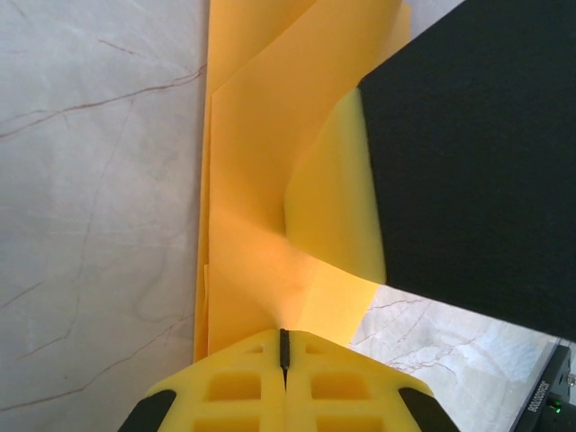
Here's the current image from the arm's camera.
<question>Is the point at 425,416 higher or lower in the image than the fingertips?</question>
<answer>Lower.</answer>
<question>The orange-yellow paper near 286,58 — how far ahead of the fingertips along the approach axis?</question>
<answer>42 mm.</answer>
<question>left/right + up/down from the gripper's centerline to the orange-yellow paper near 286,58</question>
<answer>Right: 0 mm, then up: 69 mm.</answer>
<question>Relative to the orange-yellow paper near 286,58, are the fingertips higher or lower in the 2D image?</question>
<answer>Lower.</answer>
